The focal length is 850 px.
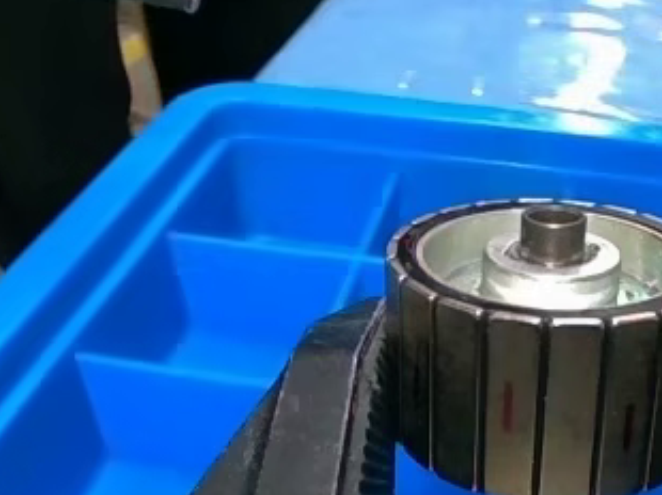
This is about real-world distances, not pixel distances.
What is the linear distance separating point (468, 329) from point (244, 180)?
183 millimetres

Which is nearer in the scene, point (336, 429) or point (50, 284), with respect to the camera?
point (336, 429)

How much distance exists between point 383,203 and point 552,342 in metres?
0.159

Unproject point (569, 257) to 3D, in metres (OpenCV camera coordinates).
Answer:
(0.025, 0.001, 0.086)

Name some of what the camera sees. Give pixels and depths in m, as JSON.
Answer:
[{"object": "ribbed metal roller", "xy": [554, 348], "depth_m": 0.075}]

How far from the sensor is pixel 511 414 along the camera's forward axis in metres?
0.079

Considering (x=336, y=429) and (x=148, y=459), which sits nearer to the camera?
(x=336, y=429)

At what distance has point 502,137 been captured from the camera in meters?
0.228

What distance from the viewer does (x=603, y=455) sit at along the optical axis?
0.079m

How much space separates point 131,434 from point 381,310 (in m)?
0.113

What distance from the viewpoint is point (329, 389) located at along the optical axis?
7.6 centimetres

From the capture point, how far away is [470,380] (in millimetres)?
80

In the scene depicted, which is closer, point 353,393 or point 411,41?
point 353,393

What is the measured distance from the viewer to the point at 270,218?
25.8 cm

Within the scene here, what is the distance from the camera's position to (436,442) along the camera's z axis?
8.6 cm

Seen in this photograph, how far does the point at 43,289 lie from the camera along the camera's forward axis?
186mm

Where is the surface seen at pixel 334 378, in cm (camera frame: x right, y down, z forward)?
(0.1, 1.2, 7.8)

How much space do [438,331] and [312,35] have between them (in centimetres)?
38.6
